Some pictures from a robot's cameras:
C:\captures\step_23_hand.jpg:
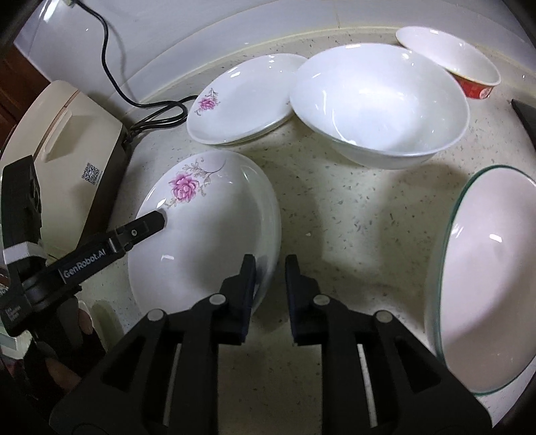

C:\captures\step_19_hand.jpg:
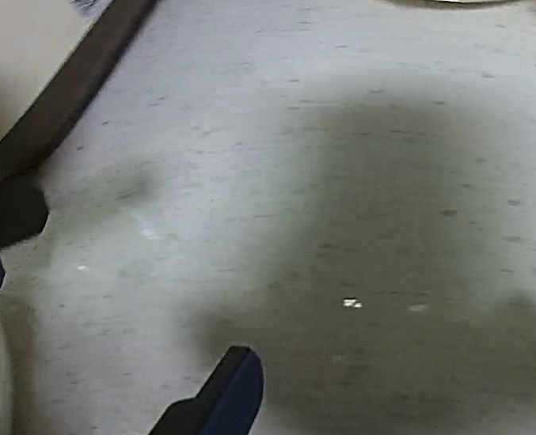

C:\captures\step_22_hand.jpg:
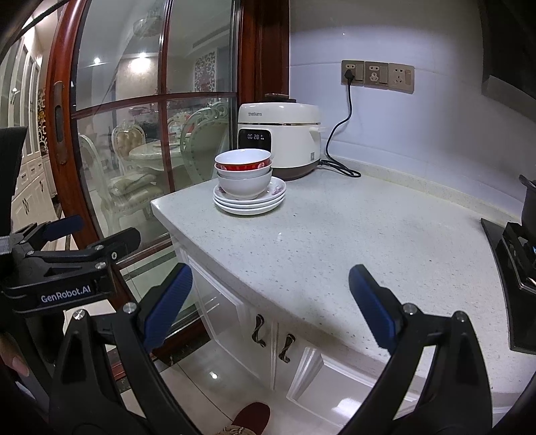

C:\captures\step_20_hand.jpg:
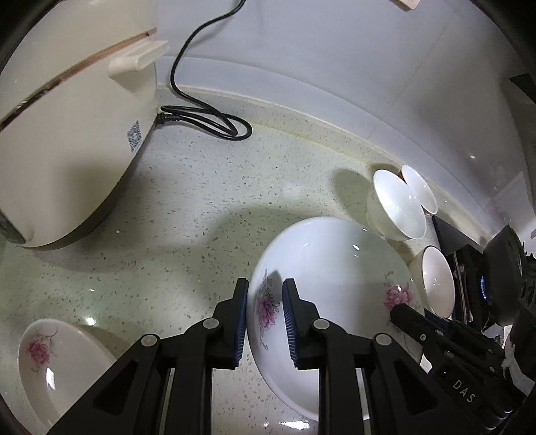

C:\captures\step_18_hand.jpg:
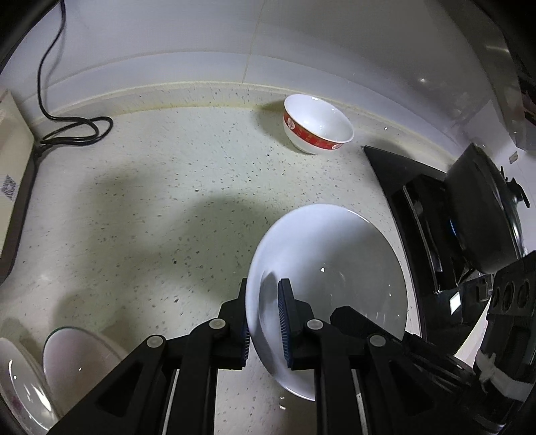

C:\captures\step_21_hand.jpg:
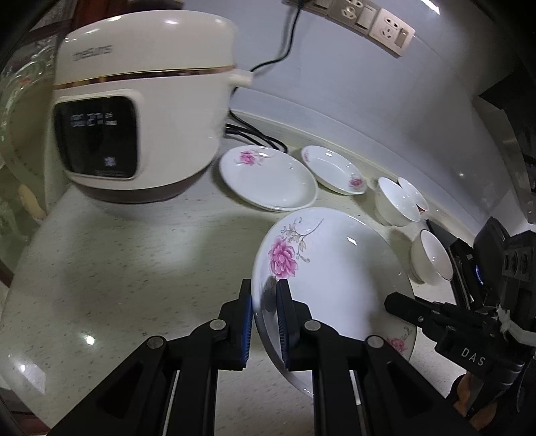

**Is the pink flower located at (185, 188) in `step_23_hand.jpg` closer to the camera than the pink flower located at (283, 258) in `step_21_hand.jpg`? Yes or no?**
no

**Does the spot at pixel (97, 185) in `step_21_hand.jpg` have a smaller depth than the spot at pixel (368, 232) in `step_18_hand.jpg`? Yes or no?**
no

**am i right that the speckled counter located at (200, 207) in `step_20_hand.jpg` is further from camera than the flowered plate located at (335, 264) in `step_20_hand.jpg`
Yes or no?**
yes

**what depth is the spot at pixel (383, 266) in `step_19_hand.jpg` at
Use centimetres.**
roughly 16.8 cm

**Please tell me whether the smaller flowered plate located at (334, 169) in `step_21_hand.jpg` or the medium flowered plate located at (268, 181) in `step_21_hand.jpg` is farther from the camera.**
the smaller flowered plate

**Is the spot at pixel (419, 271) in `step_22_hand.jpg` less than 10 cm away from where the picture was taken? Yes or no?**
no

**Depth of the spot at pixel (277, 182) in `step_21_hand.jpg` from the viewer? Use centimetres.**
roughly 32.0 cm

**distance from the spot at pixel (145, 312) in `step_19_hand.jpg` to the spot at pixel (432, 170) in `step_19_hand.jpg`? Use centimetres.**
roughly 13.5 cm

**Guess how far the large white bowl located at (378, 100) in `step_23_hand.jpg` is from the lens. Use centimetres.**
roughly 13.2 cm

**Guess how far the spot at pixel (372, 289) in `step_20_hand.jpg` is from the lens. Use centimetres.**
roughly 15.0 cm

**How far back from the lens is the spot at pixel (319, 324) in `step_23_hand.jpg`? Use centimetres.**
roughly 6.8 cm

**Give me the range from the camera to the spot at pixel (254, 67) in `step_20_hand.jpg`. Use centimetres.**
roughly 23.6 cm

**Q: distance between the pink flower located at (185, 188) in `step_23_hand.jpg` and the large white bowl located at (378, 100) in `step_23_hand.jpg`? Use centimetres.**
roughly 18.0 cm

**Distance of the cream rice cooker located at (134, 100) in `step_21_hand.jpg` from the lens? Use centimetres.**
roughly 10.9 cm

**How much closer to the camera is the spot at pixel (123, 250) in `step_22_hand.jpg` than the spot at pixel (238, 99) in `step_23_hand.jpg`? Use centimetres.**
11.2 cm

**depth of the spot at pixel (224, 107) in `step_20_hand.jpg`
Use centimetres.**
roughly 28.8 cm

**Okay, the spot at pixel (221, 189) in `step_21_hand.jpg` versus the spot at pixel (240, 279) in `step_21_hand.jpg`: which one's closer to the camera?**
the spot at pixel (240, 279) in `step_21_hand.jpg`

